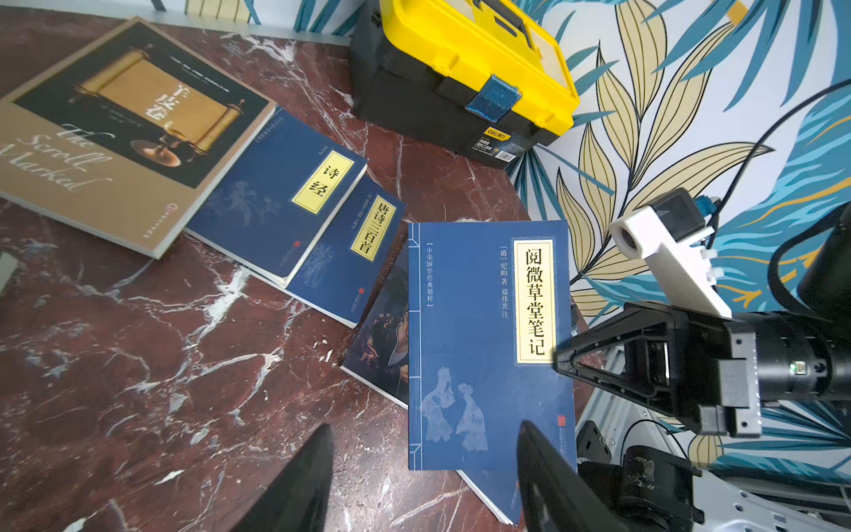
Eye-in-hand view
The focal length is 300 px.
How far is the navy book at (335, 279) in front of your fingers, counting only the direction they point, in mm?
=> 225 millimeters
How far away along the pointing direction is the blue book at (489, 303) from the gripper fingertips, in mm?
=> 138 millimeters
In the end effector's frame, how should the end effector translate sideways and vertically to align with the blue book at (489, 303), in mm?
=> 52 millimeters to the right, 46 millimeters down
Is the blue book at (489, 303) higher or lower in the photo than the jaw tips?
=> higher
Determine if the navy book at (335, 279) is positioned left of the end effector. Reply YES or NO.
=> YES
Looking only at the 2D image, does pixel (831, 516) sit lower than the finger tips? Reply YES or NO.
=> YES
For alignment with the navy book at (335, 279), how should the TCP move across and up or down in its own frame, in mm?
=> 99 millimeters to the left, 75 millimeters down
